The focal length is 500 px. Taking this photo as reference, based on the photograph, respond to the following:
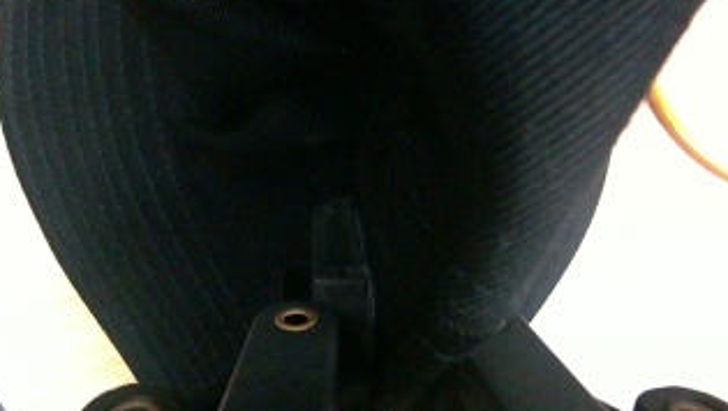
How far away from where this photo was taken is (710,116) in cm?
24.2

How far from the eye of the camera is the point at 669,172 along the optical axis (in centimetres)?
23.8

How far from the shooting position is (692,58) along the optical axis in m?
0.243

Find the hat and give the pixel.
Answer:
(322, 95)

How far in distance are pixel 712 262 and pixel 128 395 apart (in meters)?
0.256

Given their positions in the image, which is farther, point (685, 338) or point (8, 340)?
point (685, 338)

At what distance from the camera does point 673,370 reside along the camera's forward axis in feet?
0.759

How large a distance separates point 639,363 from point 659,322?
21 millimetres

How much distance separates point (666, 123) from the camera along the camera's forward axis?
9.43 inches

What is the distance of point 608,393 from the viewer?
228mm

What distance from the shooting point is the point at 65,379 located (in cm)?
19.9

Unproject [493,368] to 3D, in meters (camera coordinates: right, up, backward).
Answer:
(0.017, -0.022, -0.068)

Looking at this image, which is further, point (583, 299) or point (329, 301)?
point (583, 299)

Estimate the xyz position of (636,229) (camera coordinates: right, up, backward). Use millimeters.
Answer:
(120, -11, -234)

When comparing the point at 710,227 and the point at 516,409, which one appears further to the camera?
the point at 710,227

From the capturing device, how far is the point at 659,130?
0.239 metres

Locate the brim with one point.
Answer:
[116,176]

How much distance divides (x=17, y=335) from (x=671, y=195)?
0.294 metres

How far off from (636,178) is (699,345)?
0.256ft
